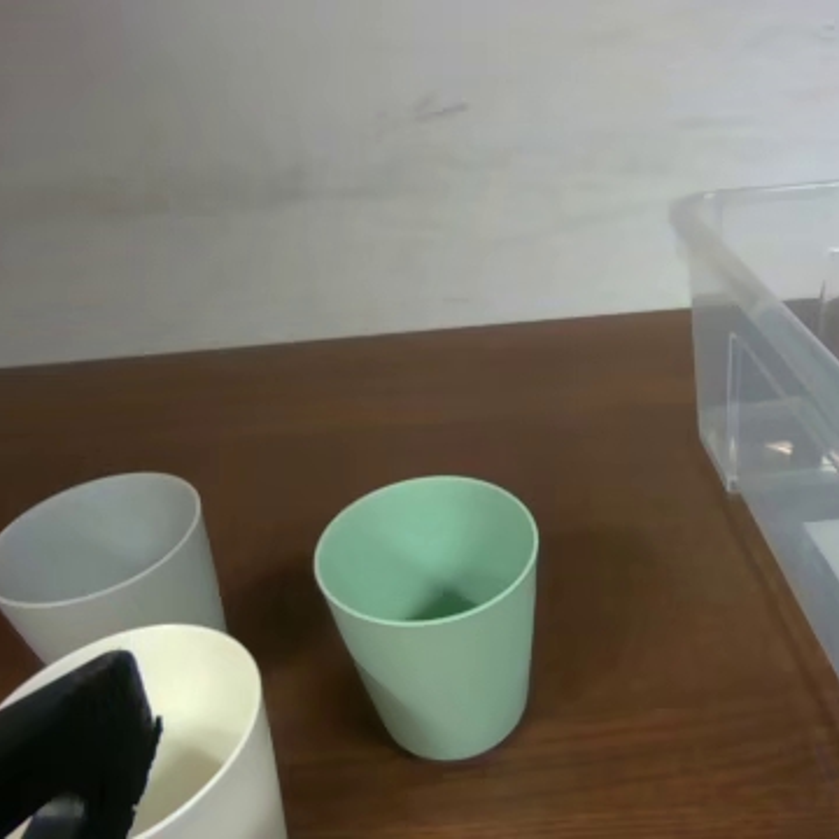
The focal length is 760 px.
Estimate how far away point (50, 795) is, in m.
0.076
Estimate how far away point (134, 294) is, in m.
0.610
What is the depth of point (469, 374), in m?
0.556
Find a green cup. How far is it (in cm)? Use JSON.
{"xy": [427, 551], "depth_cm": 30.5}
